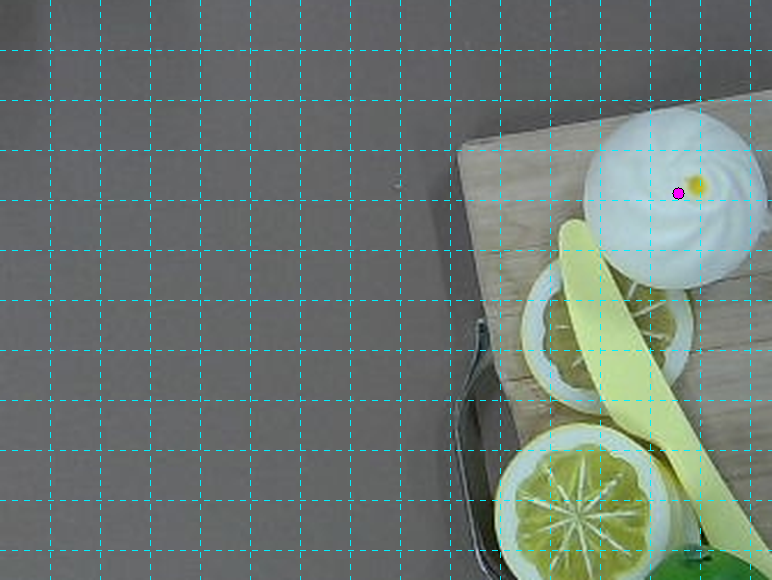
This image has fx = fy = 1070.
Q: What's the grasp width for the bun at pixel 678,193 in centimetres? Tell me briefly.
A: Probably around 5.8 centimeters.
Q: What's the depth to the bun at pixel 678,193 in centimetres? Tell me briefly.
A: That's 33.2 centimeters.
